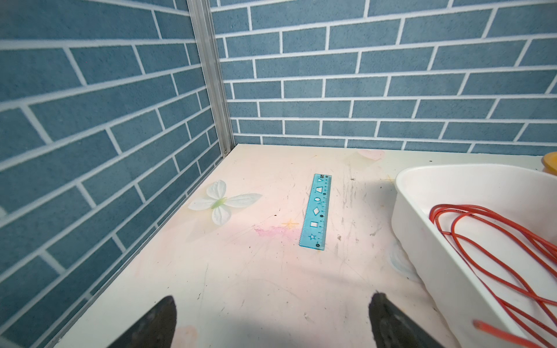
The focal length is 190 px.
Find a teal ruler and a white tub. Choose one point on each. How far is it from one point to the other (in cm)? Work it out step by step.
Teal ruler: at (314, 230), depth: about 25.9 cm
White tub: at (473, 185), depth: about 24.6 cm
Difference across the image: about 20.5 cm
Depth difference = 25.9 - 24.6 = 1.3 cm
Total distance = sqrt(difference across the image^2 + depth difference^2) = sqrt(20.5^2 + 1.3^2) = 20.5 cm
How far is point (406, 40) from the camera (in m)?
0.351
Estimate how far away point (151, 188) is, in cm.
33.7
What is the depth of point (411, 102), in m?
0.398
